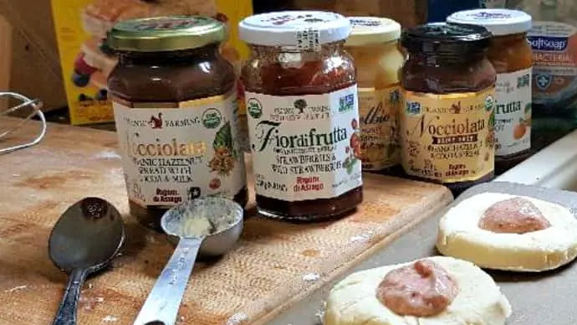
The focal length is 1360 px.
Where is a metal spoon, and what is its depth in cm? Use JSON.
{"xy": [75, 259], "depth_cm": 71.9}
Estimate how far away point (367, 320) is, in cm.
64.4
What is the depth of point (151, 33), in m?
0.712
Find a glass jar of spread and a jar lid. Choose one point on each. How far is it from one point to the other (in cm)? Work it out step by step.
Glass jar of spread: at (176, 113), depth: about 72.5 cm
Jar lid: at (165, 33), depth: about 71.2 cm
Offset across the image: about 4.0 cm
Depth offset = 72.5 - 71.2 = 1.3 cm
Total distance = sqrt(offset across the image^2 + depth offset^2) = sqrt(4.0^2 + 1.3^2) = 4.2 cm
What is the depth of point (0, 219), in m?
0.795
